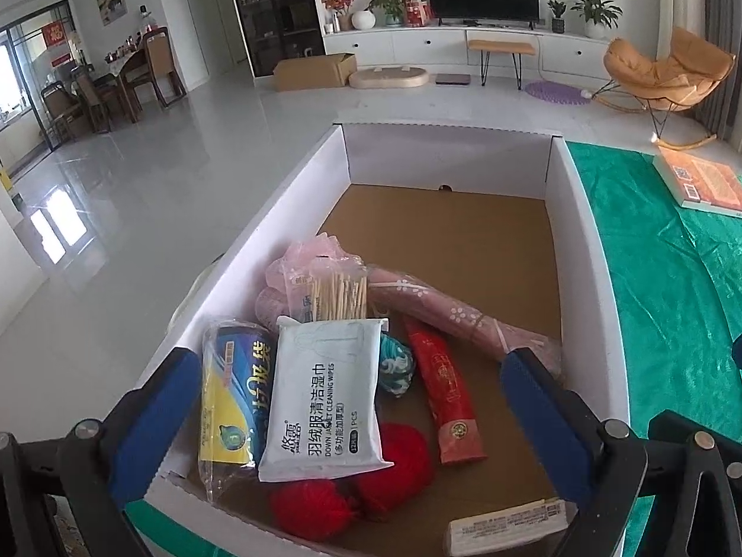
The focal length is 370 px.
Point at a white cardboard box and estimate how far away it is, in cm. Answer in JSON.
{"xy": [590, 255], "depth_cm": 23.2}
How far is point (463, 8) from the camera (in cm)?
229.5
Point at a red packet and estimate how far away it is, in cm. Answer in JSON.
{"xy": [445, 400], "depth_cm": 24.0}
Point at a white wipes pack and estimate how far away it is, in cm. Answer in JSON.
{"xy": [327, 397], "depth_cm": 21.4}
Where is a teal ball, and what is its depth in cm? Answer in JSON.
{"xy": [396, 364], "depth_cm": 25.5}
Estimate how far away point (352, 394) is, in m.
0.212
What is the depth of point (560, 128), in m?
1.689
